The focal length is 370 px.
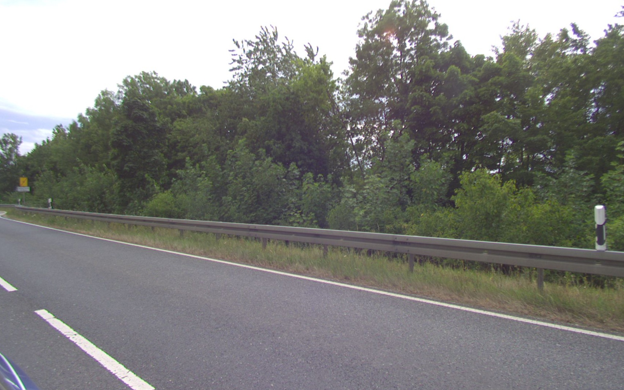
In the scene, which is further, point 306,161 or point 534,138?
point 306,161

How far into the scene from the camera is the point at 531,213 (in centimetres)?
732

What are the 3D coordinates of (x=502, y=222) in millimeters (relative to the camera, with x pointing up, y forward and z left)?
(-531, 7444, -3824)

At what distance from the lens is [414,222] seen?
9.39 meters

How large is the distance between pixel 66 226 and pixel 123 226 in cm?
415

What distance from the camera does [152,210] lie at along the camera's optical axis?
1607 cm

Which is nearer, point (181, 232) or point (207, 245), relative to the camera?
point (207, 245)

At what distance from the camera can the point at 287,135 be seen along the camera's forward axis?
1762 cm

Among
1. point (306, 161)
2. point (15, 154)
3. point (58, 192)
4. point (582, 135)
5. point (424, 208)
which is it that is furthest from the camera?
point (15, 154)

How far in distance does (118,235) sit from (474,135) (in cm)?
1364

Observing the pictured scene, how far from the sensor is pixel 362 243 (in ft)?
22.5

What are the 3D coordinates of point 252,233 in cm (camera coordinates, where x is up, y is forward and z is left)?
(-91, 898, 147)

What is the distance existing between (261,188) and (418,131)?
24.3 ft

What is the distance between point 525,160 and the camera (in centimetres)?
1673

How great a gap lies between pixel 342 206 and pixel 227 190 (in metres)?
5.58

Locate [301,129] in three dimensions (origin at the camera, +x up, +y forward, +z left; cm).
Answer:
(308, 1773, 52)

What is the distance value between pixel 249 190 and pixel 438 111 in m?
7.52

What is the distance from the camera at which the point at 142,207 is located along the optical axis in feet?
59.8

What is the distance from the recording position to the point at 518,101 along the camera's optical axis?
14.3 m

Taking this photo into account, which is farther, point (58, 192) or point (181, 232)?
point (58, 192)

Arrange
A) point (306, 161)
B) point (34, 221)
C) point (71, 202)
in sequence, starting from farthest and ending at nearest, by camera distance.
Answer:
point (71, 202), point (34, 221), point (306, 161)

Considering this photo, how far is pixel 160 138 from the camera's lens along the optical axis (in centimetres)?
1943

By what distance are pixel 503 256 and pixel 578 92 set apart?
35.0 ft
